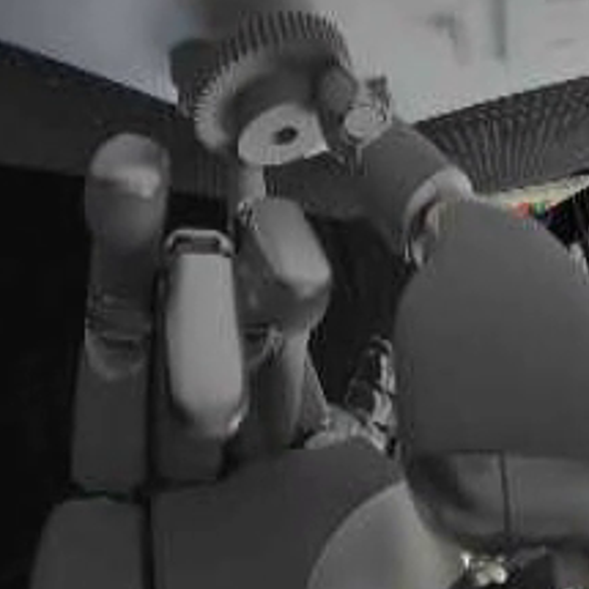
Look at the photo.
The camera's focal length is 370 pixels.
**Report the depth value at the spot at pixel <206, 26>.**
Approximately 0.124 m.

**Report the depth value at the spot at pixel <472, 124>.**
Approximately 0.263 m.

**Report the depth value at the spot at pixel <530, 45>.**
Approximately 0.133 m.

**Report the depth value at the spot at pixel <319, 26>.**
Approximately 0.106 m.

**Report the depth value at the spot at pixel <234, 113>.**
Approximately 0.116 m.

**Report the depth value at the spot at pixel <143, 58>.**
Approximately 0.138 m.

